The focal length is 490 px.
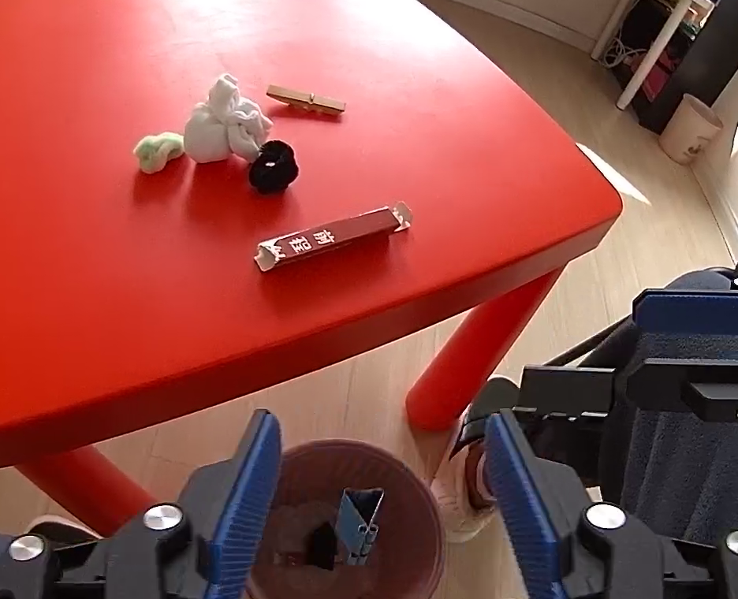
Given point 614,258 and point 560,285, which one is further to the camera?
point 614,258

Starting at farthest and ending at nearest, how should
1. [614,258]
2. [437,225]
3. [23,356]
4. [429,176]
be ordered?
[614,258], [429,176], [437,225], [23,356]

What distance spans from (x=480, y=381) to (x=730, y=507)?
0.42 m

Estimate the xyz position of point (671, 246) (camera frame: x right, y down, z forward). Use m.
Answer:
(0.880, -0.158, 1.215)

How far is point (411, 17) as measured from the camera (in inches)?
19.39

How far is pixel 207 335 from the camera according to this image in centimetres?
22.3

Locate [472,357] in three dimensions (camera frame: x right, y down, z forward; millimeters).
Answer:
(125, 70, 574)

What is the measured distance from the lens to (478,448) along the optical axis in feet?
2.05

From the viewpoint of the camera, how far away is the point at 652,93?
1537 mm

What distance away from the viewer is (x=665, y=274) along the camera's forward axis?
1130 millimetres

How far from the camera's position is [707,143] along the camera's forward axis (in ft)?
4.71

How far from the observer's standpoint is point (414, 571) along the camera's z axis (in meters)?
0.46

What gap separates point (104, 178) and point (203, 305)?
4.66 inches

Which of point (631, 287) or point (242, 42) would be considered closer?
point (242, 42)

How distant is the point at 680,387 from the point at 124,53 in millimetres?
453

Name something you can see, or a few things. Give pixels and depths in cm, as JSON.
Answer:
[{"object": "red table", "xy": [76, 276], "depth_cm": 22.3}, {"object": "pink bin", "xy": [416, 559], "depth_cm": 47.0}]

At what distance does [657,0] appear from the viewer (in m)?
1.53

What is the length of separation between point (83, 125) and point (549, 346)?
84.8 centimetres
